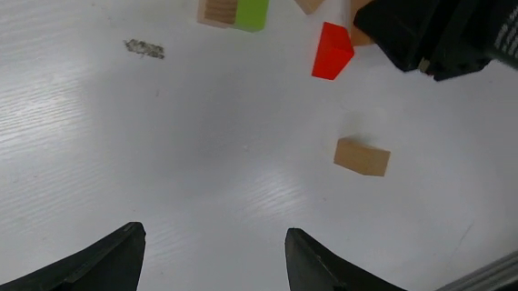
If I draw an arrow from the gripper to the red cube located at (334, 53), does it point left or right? right
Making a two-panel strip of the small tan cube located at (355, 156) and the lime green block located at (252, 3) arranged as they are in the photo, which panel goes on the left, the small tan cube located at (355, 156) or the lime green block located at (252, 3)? the lime green block
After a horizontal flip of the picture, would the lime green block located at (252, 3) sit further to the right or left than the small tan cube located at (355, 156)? right
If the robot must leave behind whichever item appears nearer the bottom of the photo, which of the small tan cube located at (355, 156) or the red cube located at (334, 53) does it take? the red cube
